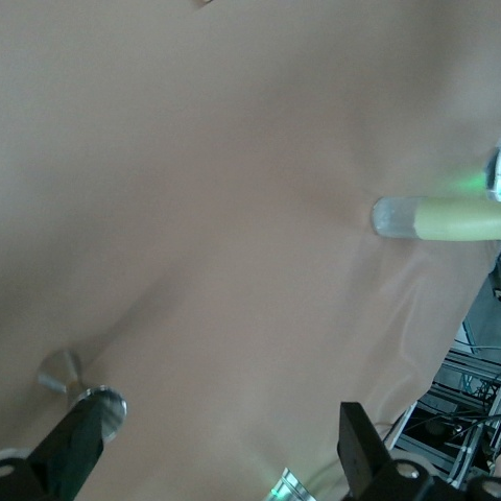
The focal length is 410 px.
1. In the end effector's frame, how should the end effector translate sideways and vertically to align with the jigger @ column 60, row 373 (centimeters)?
Left: 18.2 centimeters / down: 8.0 centimeters
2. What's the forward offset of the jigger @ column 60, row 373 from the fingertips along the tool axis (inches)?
9.4 inches
